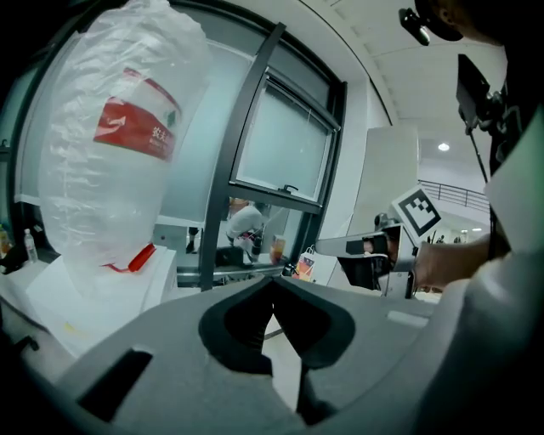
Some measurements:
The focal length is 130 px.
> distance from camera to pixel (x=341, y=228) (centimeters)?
100
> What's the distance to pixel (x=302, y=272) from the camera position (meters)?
1.01
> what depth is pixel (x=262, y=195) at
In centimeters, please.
81
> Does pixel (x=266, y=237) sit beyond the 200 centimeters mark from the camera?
No.
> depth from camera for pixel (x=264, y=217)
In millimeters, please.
1077
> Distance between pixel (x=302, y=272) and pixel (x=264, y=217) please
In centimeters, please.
56
